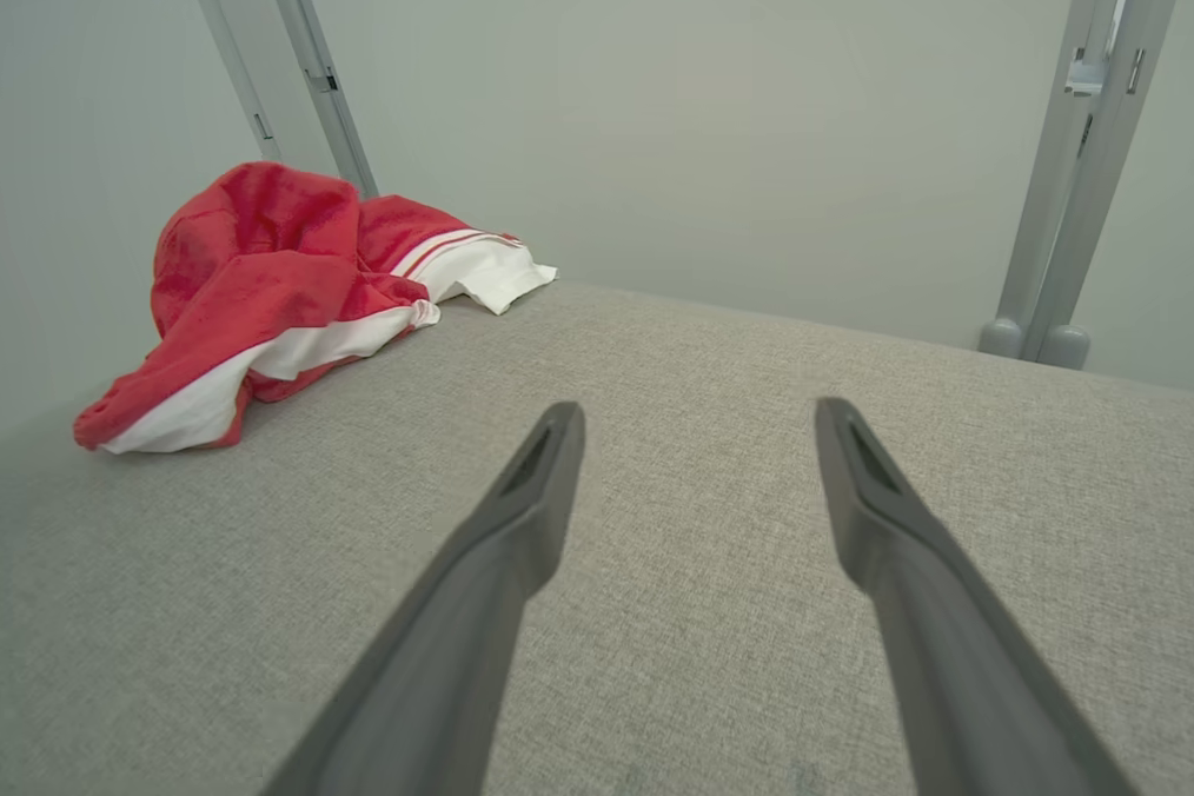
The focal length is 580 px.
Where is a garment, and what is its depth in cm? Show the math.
Position in the image: (278, 291)
Opposite edges: (227, 172), (325, 373)
Apparent span = sqrt((325 - 227)**2 + (373 - 172)**2) = 224 px
Physical span ~ 13.5 cm
Distance from the camera = focal length * physical span / apparent span = 580 * 13.5 / 224 = 35.0 cm
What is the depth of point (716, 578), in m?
0.21
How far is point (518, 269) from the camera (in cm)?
44.9
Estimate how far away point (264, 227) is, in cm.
36.3
